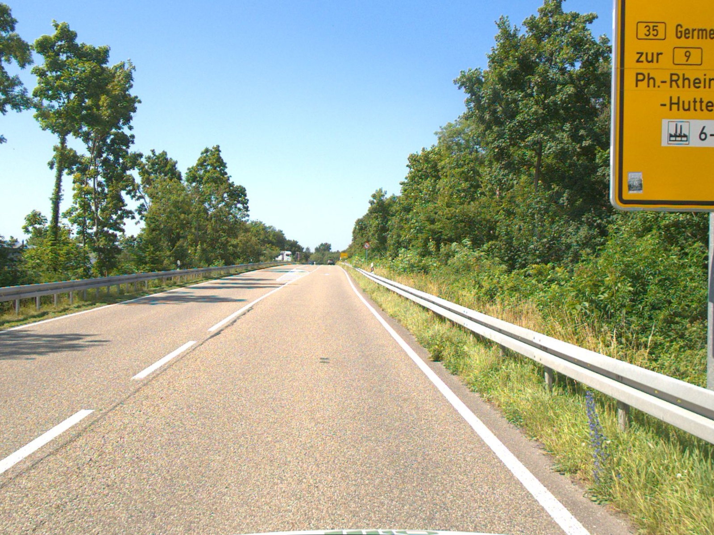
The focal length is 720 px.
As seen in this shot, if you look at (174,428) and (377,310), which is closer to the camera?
(174,428)

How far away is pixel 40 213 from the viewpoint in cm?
4165

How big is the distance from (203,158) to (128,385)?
72433mm

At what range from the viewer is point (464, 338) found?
11878 mm

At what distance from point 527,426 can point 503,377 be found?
2.01 meters

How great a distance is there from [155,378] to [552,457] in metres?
5.28

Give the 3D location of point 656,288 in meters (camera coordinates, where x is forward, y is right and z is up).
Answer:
(13.56, 5.59, -0.38)

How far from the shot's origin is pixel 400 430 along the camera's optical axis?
664 cm

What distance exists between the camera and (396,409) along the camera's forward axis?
753cm

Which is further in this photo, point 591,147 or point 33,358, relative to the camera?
point 33,358

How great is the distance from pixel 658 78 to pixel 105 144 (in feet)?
155

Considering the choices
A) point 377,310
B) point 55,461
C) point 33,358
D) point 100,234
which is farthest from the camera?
point 100,234

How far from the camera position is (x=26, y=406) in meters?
7.37

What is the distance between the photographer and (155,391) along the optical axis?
830cm

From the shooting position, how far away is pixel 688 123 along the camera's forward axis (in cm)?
731

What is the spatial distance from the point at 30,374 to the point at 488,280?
17532 mm

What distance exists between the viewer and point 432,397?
8.24 m

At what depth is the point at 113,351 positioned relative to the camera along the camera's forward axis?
11.6 metres

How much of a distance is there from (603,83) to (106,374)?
274 inches

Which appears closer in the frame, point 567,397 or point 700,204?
point 567,397

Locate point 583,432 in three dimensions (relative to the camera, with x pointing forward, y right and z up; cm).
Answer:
(586, 183, -127)

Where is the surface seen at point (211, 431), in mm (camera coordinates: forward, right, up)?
(6441, -1308, -1401)

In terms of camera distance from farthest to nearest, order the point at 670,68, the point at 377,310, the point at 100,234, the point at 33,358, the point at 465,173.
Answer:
the point at 465,173 → the point at 100,234 → the point at 377,310 → the point at 33,358 → the point at 670,68
